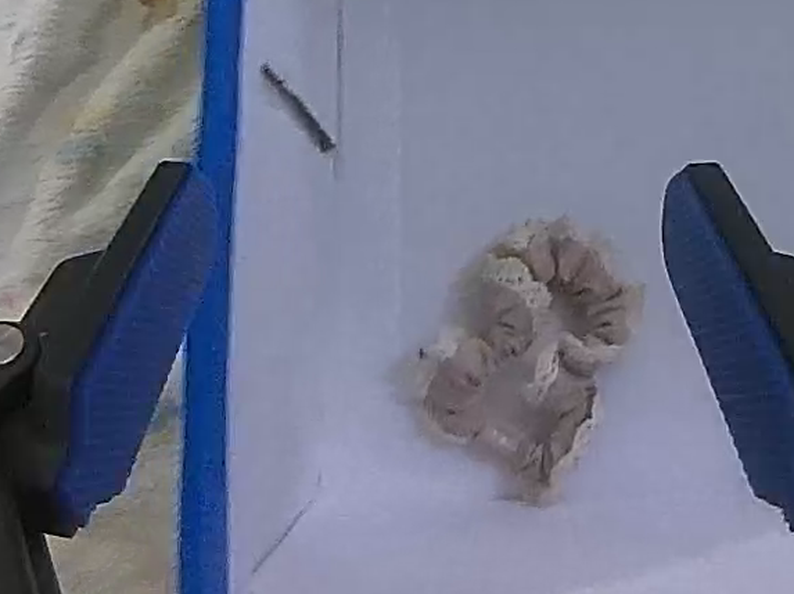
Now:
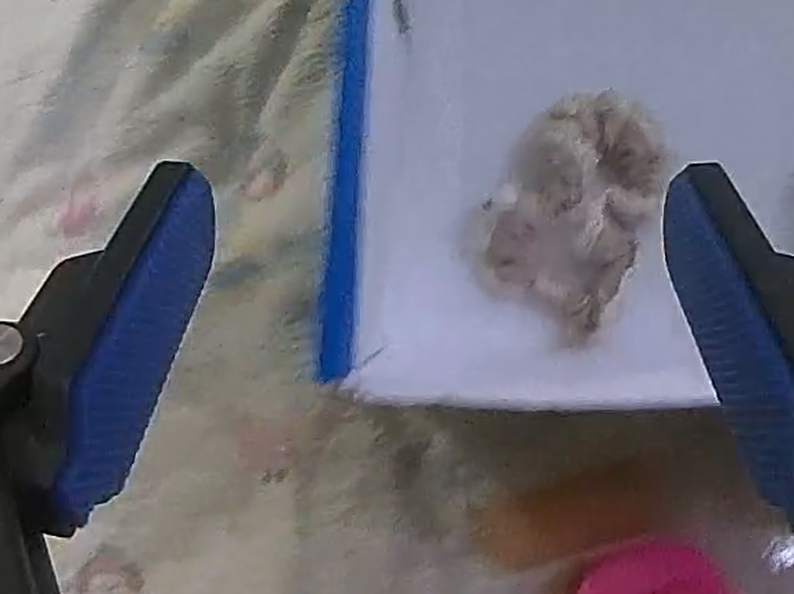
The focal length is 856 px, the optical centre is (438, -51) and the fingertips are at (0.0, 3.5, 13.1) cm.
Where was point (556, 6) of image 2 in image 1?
[506, 113]
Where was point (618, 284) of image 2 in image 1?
[573, 438]
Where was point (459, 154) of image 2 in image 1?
[397, 281]
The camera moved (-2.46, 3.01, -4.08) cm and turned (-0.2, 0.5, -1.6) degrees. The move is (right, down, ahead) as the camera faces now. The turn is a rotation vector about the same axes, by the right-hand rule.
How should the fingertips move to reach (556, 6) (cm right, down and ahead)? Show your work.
Same point in image 1: (506, 113)
Lens distortion: small
Without the rotation = (506, 113) rotated by (0.2, -0.5, 1.6) degrees = (494, 112)
Parallax in y = 112 − 6 = 106 px
Pixels from centre = 112 − (-51) = 163 px
Depth = (focal length × move down − pixels from centre × move ahead) ÷ parallax = (856 × 3.01 − 163 × (-4.08)) ÷ 106 = (2576.56 − (-665.04)) ÷ 106 = 3241.6 ÷ 106 = 30.6 cm
Right of the camera = (x − centre x) × depth ÷ focal length = (556 − 438) × 30.6 ÷ 856 = 4.2 cm
Down from the camera = (y − centre y) × depth ÷ focal length = (6 − (-51)) × 30.6 ÷ 856 = 2.0 cm
Offset = (right, down, depth) − fingertips = (4.2, 2.0, 30.6) − (0.0, 3.5, 13.1) = (4.2, -1.5, 17.5) cm
Is that point where the fingertips would close? no
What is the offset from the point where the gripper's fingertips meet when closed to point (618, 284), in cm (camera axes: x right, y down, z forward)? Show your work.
Same point in image 1: (573, 438)
Lens distortion: too large to triangulate
Depth ≈ 24.6 cm
Right of the camera ≈ 5.6 cm
Down from the camera ≈ 10.3 cm
Offset = (right, down, depth) − fingertips = (5.6, 10.3, 24.6) − (0.0, 3.5, 13.1) = (5.6, 6.8, 11.5) cm
Is that point where the fingertips would close? no
